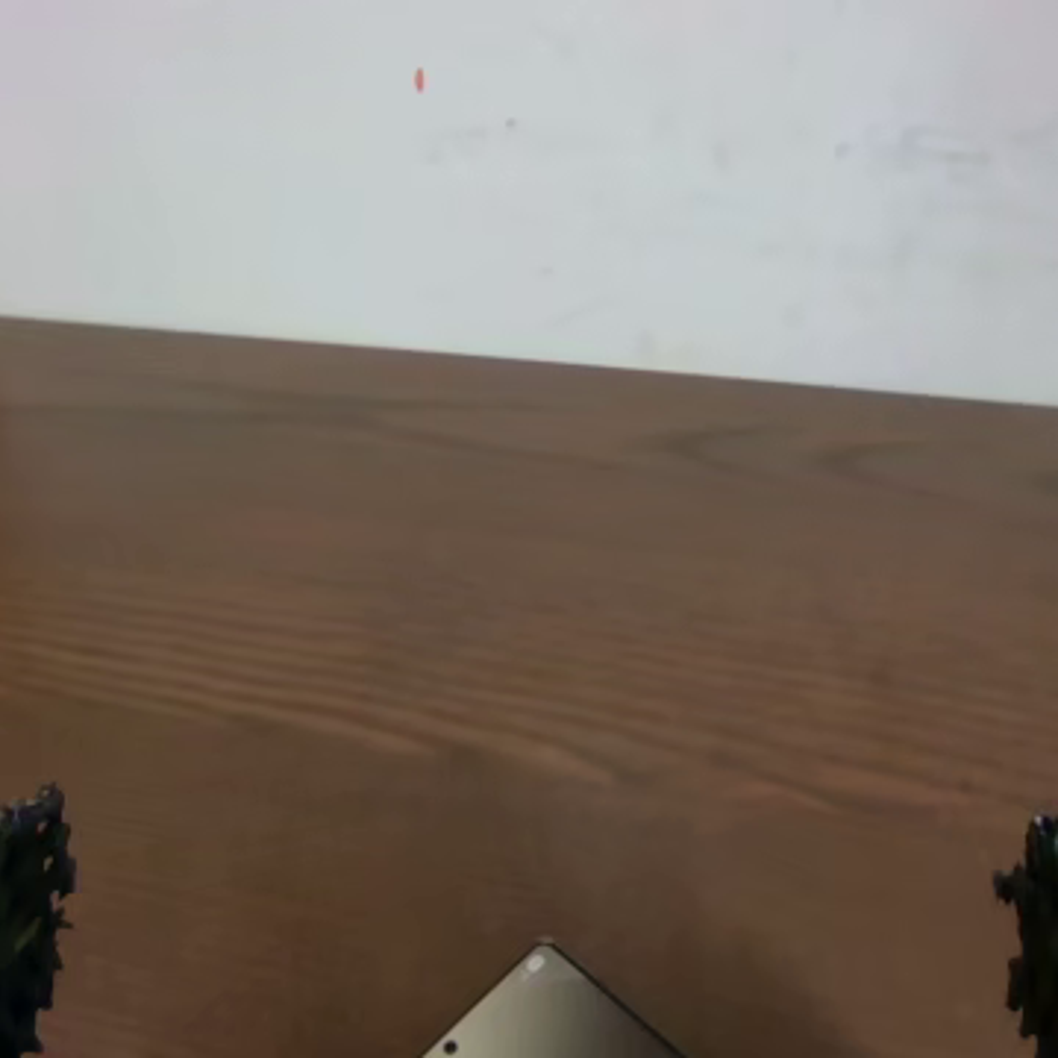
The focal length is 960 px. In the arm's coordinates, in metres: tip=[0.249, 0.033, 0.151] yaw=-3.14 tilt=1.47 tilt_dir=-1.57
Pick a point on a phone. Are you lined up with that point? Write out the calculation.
Phone: pixel (548, 1015)
Spot straight below the gripper: below the image
Error right in the image ~ 0.001 m
Error up in the image ~ 0.077 m
Image right, in the arm's axes = (cos(yaw), sin(yaw)) = (cos(-3.14), sin(-3.14)) = (-1.000, -0.002)
Image up, in the arm's axes = (-sin(yaw), cos(yaw)) = (0.002, -1.000)
Move = error right * image right + error up * image up = 0.001 * (-1.000, -0.002) + 0.077 * (0.002, -1.000) = (-0.001, -0.077) m
Target = tip + move = (0.249, 0.033) + (-0.001, -0.077) = (0.248, -0.044) m
Length of the move = sqrt((-0.001)**2 + (-0.077)**2) = 0.077 m
Lined up (within 0.02 m)? 0.077 >= 0.02, so no
